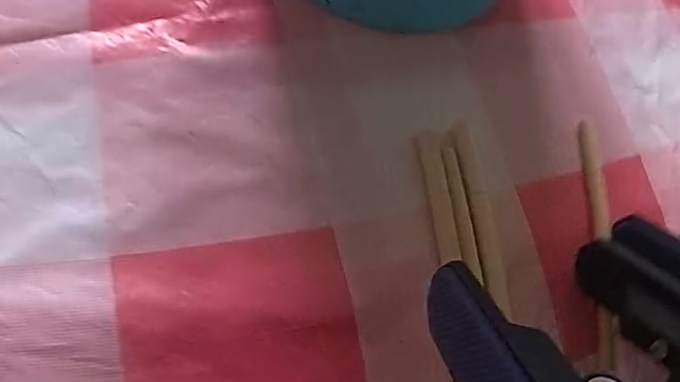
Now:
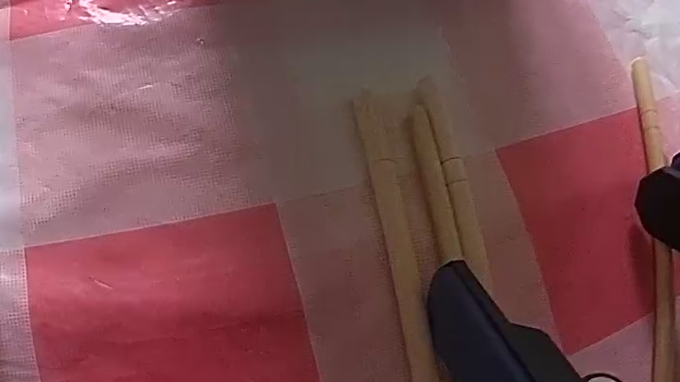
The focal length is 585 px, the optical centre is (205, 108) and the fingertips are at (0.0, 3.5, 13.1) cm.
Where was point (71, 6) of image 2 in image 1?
[150, 36]
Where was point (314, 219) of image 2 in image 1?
[367, 241]
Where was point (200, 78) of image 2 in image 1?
[270, 111]
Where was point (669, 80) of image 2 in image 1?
[663, 132]
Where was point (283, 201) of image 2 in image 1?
[339, 224]
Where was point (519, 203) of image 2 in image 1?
[533, 234]
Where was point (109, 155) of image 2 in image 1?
[190, 176]
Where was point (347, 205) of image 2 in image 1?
[396, 229]
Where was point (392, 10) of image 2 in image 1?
[432, 59]
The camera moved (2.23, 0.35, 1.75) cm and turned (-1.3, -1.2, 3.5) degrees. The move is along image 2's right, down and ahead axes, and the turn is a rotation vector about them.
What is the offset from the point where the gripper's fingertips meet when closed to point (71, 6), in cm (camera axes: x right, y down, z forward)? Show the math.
In image 1: (150, 36)
Lens distortion: small
Without the rotation = (150, 36) rotated by (1.3, 1.2, -3.5) degrees = (157, 26)
Disparity in x = 157 - 71 = 86 px
Pixels from centre = 157 - 205 = -48 px
Depth = (focal length * move right - pixels from centre * move ahead) / disparity = (585 * 2.23 - (-48) * 1.75) / 86 = (1304.55 - (-84)) / 86 = 1388.55 / 86 = 16.1 cm
Right of the camera: about -3.8 cm
Down from the camera: about -2.9 cm
Offset = (right, down, depth) - fingertips = (-3.8, -2.9, 16.1) - (0.0, 3.5, 13.1) = (-3.8, -6.4, 3.0) cm
Between the fingers? no
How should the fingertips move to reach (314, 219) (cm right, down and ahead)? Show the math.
In image 1: (367, 241)
Lens distortion: small
Without the rotation = (367, 241) rotated by (1.3, 1.2, -3.5) degrees = (387, 217)
Disparity in x = 387 - 314 = 73 px
Pixels from centre = 387 - 205 = 182 px
Depth = (focal length * move right - pixels from centre * move ahead) / disparity = (585 * 2.23 - 182 * 1.75) / 73 = (1304.55 - 318.5) / 73 = 986.05 / 73 = 13.5 cm
Right of the camera = (x - centre x) * depth / focal length = (314 - 205) * 13.5 / 585 = 2.5 cm
Down from the camera = (y - centre y) * depth / focal length = (219 - 108) * 13.5 / 585 = 2.6 cm
Offset = (right, down, depth) - fingertips = (2.5, 2.6, 13.5) - (0.0, 3.5, 13.1) = (2.5, -0.9, 0.4) cm
Between the fingers? maybe
